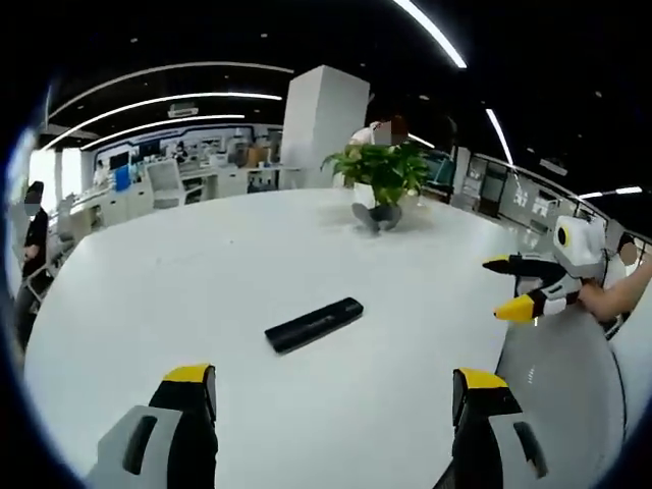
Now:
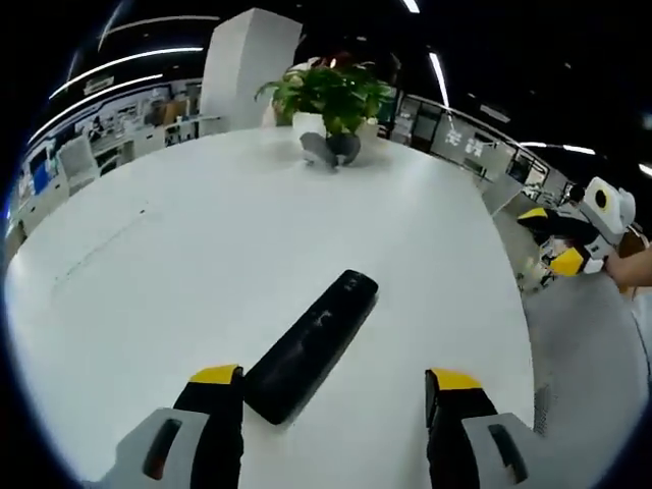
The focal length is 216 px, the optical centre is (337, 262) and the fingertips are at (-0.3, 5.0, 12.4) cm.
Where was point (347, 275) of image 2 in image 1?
[347, 300]
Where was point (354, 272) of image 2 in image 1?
[352, 299]
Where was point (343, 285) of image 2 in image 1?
[344, 306]
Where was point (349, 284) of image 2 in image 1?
[348, 306]
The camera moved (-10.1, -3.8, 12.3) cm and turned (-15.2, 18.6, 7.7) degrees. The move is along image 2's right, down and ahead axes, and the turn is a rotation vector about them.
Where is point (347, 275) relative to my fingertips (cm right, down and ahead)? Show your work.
Same point in image 1: (347, 300)
Lens distortion: small
Without the rotation = (347, 300) rotated by (15.2, -18.6, -7.7) degrees = (277, 245)
Disparity in x = 277 - 347 = -70 px
Pixels from centre = 277 - 337 = -60 px
Depth = (focal length * move right - pixels from centre * move ahead) / disparity = (216 * (-10.1) - (-60) * 12.3) / (-70) = (-2181.6 - (-738)) / (-70) = -1443.6 / (-70) = 20.6 cm
Right of the camera = (x - centre x) * depth / focal length = (347 - 337) * 20.6 / 216 = 1.0 cm
Down from the camera = (y - centre y) * depth / focal length = (275 - 262) * 20.6 / 216 = 1.2 cm
Offset = (right, down, depth) - fingertips = (1.0, 1.2, 20.6) - (-0.3, 5.0, 12.4) = (1.3, -3.8, 8.2) cm
Is that point where the fingertips would close? no
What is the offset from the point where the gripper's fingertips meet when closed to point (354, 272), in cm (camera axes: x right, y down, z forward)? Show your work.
Same point in image 1: (352, 299)
Lens distortion: small
Without the rotation = (352, 299) rotated by (15.2, -18.6, -7.7) degrees = (282, 244)
Disparity in x = 282 - 354 = -72 px
Pixels from centre = 282 - 337 = -55 px
Depth = (focal length * move right - pixels from centre * move ahead) / disparity = (216 * (-10.1) - (-55) * 12.3) / (-72) = (-2181.6 - (-676.5)) / (-72) = -1505.1 / (-72) = 20.9 cm
Right of the camera = (x - centre x) * depth / focal length = (354 - 337) * 20.9 / 216 = 1.6 cm
Down from the camera = (y - centre y) * depth / focal length = (272 - 262) * 20.9 / 216 = 1.0 cm
Offset = (right, down, depth) - fingertips = (1.6, 1.0, 20.9) - (-0.3, 5.0, 12.4) = (1.9, -4.0, 8.5) cm
Is that point where the fingertips would close? no
